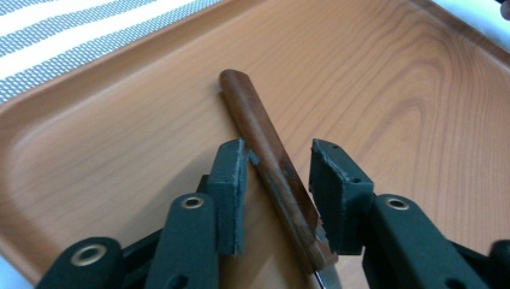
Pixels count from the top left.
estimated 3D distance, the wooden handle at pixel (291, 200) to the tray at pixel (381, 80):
5.6 in
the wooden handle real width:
0.5 in
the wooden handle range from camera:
3.6 in
